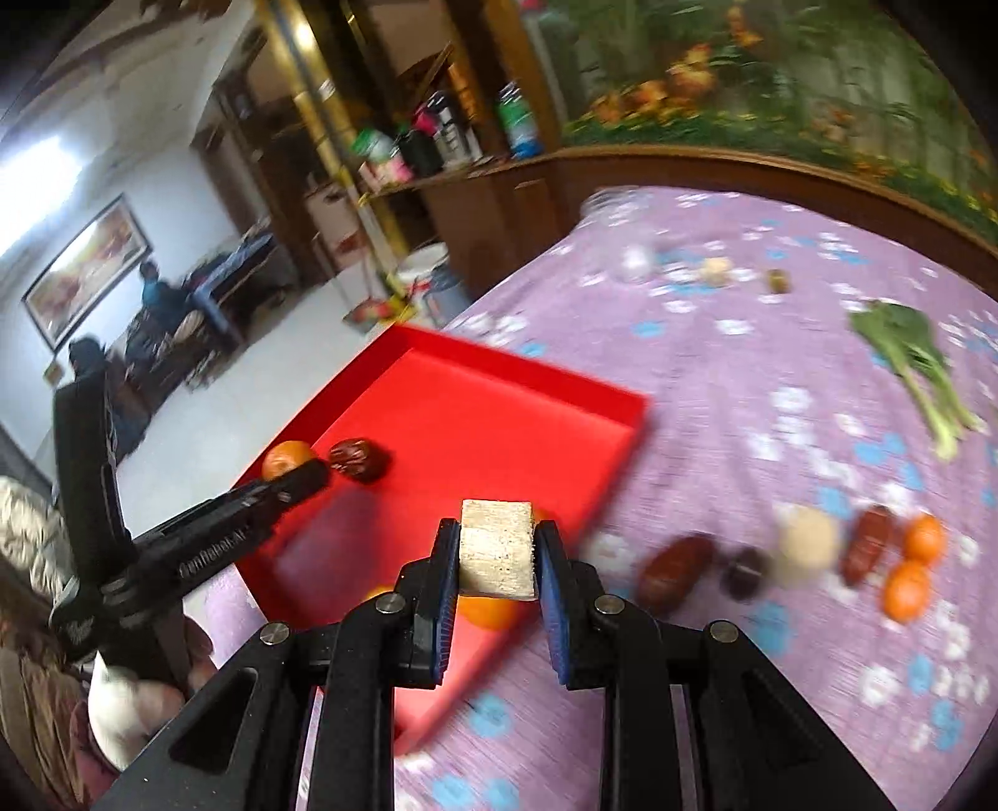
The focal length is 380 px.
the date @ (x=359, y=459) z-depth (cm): 24.9
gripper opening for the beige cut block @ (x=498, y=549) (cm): 2.1
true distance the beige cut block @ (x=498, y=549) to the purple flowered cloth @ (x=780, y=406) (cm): 23.0
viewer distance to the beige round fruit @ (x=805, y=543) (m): 0.129
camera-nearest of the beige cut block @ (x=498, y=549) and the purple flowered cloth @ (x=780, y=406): beige cut block
